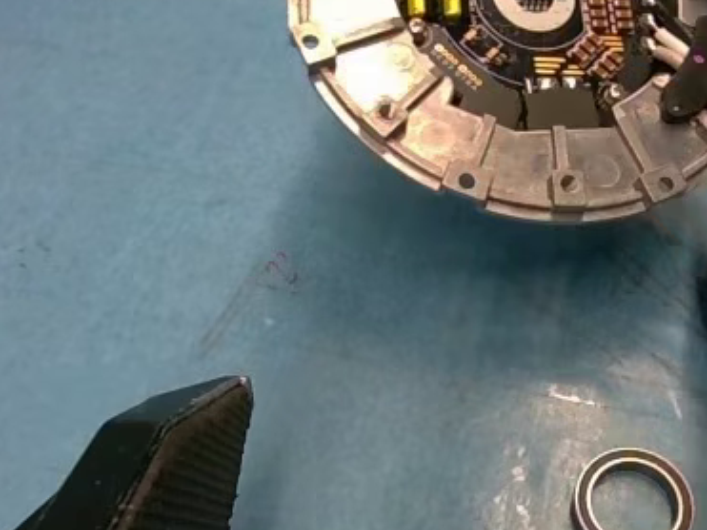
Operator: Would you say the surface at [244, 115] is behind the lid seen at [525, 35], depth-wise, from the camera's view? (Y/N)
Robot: Y
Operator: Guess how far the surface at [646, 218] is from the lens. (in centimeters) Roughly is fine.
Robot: The camera is 16 centimeters from the surface at [646, 218].
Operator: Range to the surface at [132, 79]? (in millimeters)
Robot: Depth: 203 millimeters.
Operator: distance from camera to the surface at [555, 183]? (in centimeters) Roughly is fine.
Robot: 13 centimeters or so.
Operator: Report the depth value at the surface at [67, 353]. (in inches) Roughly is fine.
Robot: Close to 6 inches.
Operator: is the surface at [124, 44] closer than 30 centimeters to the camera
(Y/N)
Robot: Y
